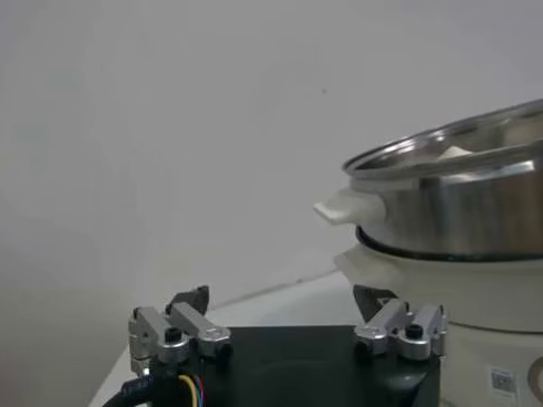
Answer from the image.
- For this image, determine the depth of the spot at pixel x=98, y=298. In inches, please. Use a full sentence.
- The camera is separated from the spot at pixel x=98, y=298 by 26.8 inches.
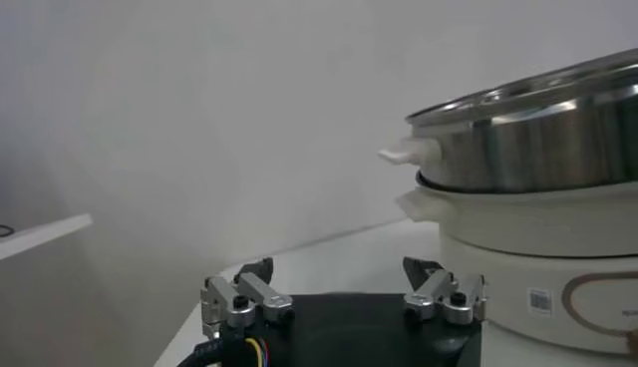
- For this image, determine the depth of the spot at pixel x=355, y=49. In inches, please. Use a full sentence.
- The camera is separated from the spot at pixel x=355, y=49 by 24.9 inches.
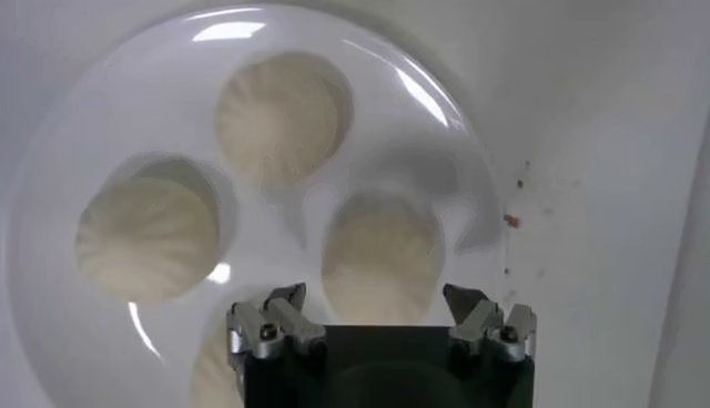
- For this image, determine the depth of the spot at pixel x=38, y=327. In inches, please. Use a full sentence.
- The camera is separated from the spot at pixel x=38, y=327 by 9.1 inches.
